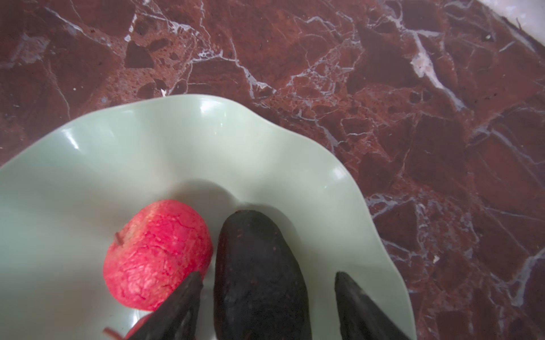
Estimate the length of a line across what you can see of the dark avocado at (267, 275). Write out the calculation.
Physical span ≈ 4.7 cm
Edge pixels: (215, 275), (302, 275)
Span in pixels = 302 - 215 = 87 px
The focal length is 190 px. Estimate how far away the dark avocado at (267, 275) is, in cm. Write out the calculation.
Depth = focal length × physical span / span in pixels = 190 × 4.7 / 87 = 10.3 cm
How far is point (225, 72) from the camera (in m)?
0.17
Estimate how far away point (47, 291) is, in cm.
11.2
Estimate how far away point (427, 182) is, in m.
0.17
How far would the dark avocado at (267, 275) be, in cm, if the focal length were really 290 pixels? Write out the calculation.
Depth = focal length × physical span / span in pixels = 290 × 4.7 / 87 = 15.7 cm
